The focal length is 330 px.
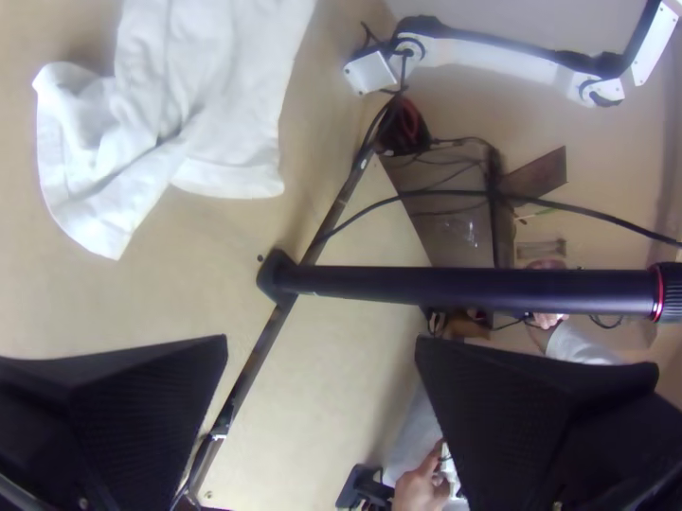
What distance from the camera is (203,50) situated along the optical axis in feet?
0.820

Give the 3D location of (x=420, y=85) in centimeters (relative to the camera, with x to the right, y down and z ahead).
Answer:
(24.6, -51.5, 87.9)

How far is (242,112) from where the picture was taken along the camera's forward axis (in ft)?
0.952

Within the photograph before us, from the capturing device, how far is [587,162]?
0.798m

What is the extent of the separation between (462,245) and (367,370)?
52.6 centimetres

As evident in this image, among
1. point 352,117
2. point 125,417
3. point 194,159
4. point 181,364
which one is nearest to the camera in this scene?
point 125,417

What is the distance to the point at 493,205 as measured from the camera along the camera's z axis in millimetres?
856

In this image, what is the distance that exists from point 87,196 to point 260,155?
172 millimetres

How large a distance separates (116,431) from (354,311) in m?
0.393

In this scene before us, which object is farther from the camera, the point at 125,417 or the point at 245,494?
the point at 245,494

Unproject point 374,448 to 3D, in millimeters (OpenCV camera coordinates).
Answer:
(61, 321, 478)

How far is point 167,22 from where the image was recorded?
21.6 centimetres

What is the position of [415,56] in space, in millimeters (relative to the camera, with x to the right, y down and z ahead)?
(106, -274, 382)

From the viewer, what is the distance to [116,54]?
18.4cm

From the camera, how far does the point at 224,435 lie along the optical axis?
9.99 inches

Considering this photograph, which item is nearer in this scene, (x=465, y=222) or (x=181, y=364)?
(x=181, y=364)

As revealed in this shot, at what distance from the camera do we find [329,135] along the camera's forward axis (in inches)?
15.41

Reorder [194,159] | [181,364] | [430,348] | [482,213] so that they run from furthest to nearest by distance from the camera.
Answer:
[482,213], [194,159], [430,348], [181,364]

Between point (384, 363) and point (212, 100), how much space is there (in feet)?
1.418

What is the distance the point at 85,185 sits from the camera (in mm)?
180

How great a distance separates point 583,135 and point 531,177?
0.239 m

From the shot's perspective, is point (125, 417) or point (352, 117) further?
point (352, 117)

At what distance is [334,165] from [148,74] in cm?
24.7
